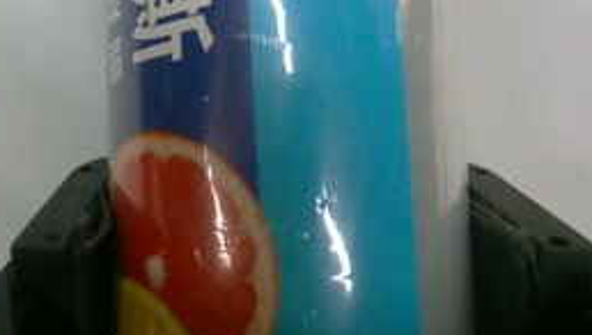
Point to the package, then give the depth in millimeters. x=301, y=60, 56 mm
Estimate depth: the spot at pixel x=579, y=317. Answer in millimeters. 73 mm
